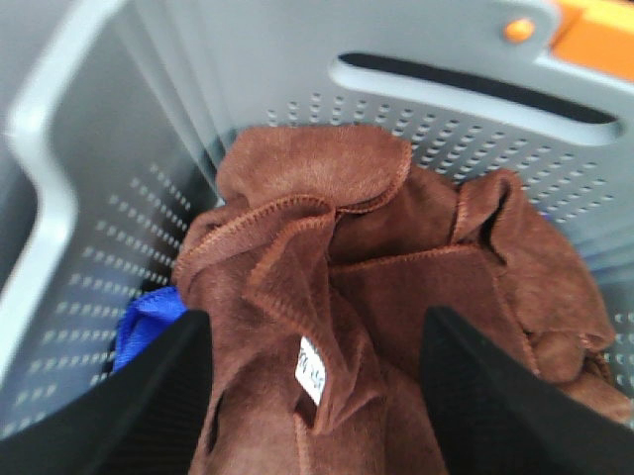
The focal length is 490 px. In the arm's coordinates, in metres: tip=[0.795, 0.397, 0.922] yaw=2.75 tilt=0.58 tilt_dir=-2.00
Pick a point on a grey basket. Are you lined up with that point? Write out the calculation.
Grey basket: at (158, 88)
Where the gripper would land: (308, 338)
Gap right in the image ≈ -0.056 m
Gap up in the image ≈ 0.089 m
Image right, in the arm's axes = (cos(yaw), sin(yaw)) = (cos(2.75), sin(2.75)) = (-0.924, 0.382)
Image up, in the arm's axes = (-sin(yaw), cos(yaw)) = (-0.382, -0.924)
Move = gap right × image right + gap up × image up = -0.056 × (-0.924, 0.382) + 0.089 × (-0.382, -0.924) = (0.018, -0.104) m
Goal = tip + move = (0.795, 0.397) + (0.018, -0.104) = (0.813, 0.293) m
Length of the move = √(0.018² + (-0.104)²) = 0.106 m
Lined up (within 0.02 m)? 0.106 ≥ 0.02, so no
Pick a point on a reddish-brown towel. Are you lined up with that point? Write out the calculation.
Reddish-brown towel: at (396, 288)
Where the gripper would land: (308, 338)
Gap right in the image ≈ 0.046 m
Gap up in the image ≈ 0.022 m
Image right, in the arm's axes = (cos(yaw), sin(yaw)) = (cos(2.75), sin(2.75)) = (-0.924, 0.382)
Image up, in the arm's axes = (-sin(yaw), cos(yaw)) = (-0.382, -0.924)
Move = gap right × image right + gap up × image up = 0.046 × (-0.924, 0.382) + 0.022 × (-0.382, -0.924) = (-0.051, -0.003) m
Goal = tip + move = (0.795, 0.397) + (-0.051, -0.003) = (0.744, 0.394) m
Length of the move = √((-0.051)² + (-0.003)²) = 0.051 m
Lined up (within 0.02 m)? 0.051 ≥ 0.02, so no
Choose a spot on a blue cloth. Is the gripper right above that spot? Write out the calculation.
Blue cloth: at (144, 323)
Where the gripper would land: (308, 338)
Gap right in the image ≈ -0.075 m
Gap up in the image ≈ 0.005 m
Image right, in the arm's axes = (cos(yaw), sin(yaw)) = (cos(2.75), sin(2.75)) = (-0.924, 0.382)
Image up, in the arm's axes = (-sin(yaw), cos(yaw)) = (-0.382, -0.924)
Move = gap right × image right + gap up × image up = -0.075 × (-0.924, 0.382) + 0.005 × (-0.382, -0.924) = (0.067, -0.033) m
Goal = tip + move = (0.795, 0.397) + (0.067, -0.033) = (0.862, 0.364) m
Length of the move = √(0.067² + (-0.033)²) = 0.075 m
Lined up (within 0.02 m)? 0.075 ≥ 0.02, so no
